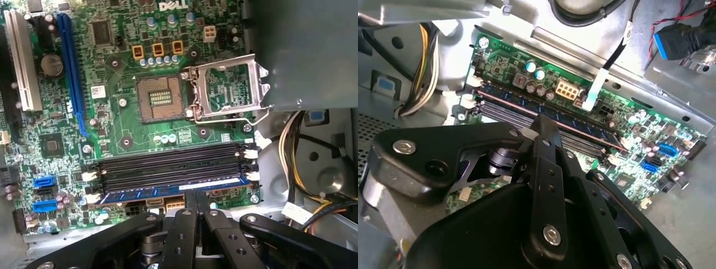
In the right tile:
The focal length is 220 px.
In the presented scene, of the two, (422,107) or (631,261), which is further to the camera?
(422,107)

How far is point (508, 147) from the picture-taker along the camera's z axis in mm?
105

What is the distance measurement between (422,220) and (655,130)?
0.729 ft

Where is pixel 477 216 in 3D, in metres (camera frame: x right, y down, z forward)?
(-0.018, 0.025, 0.066)

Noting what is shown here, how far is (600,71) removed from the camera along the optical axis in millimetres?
179

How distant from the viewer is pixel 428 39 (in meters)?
0.18

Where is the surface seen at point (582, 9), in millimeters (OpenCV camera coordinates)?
(38, -104, 184)

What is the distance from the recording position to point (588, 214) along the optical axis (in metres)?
0.08

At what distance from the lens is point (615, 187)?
11.2cm

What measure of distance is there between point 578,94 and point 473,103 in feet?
0.30

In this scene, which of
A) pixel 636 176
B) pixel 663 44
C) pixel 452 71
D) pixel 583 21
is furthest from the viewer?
pixel 636 176

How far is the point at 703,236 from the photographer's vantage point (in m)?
0.20

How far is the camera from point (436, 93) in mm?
205

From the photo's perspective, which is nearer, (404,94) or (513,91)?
(513,91)

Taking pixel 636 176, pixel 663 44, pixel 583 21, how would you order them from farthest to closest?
1. pixel 636 176
2. pixel 583 21
3. pixel 663 44

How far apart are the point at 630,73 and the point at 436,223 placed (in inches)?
8.10

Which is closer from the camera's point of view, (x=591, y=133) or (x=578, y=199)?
(x=578, y=199)

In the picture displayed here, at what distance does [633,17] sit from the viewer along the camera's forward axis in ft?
0.62

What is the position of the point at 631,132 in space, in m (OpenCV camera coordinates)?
(0.096, -0.001, 0.222)

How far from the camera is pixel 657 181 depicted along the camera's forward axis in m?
0.25

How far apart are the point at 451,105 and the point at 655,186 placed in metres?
0.24

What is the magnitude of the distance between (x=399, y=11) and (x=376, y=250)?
0.17 meters
